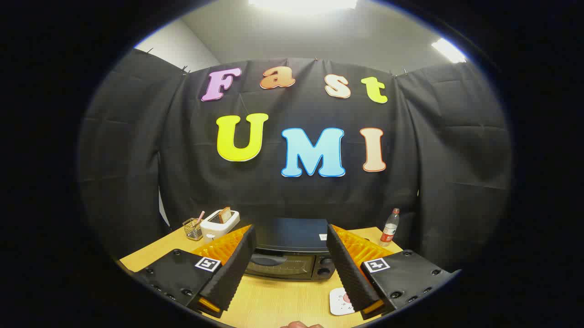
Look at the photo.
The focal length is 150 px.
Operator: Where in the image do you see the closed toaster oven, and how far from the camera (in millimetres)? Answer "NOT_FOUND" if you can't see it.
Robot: <289, 255>, 304 millimeters
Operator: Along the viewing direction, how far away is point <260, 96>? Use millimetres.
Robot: 769 millimeters
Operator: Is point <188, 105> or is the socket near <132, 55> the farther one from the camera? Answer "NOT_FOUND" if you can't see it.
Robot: NOT_FOUND
